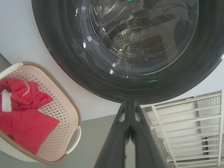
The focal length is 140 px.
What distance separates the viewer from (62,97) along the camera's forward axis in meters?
0.53

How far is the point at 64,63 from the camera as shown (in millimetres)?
422

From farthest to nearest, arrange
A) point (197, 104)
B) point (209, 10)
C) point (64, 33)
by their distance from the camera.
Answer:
point (197, 104), point (64, 33), point (209, 10)

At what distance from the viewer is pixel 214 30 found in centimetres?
29.4

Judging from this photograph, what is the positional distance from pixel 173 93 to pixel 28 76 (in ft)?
1.53

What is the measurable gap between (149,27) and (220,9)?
18.0 centimetres

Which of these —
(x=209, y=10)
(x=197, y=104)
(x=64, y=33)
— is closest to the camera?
(x=209, y=10)

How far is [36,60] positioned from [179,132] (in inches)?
73.94

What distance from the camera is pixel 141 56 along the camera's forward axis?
435mm

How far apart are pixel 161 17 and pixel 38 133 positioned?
0.52 meters

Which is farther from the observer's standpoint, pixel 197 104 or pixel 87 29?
pixel 197 104

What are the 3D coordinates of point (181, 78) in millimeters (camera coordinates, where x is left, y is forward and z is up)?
(-214, 389, 18)

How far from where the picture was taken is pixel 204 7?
28.6cm

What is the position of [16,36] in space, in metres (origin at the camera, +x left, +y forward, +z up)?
(0.305, 0.467, 0.151)

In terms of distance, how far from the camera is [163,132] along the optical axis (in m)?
1.75

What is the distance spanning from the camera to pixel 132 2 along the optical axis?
36.7 centimetres

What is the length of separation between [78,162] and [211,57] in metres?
0.76

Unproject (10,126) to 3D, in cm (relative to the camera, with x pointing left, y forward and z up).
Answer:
(26.5, 37.4, -11.1)

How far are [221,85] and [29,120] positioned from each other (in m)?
0.59

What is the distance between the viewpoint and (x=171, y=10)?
1.130 feet

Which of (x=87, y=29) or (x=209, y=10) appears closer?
(x=209, y=10)

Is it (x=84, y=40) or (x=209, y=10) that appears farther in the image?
(x=84, y=40)

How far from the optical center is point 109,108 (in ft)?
1.71
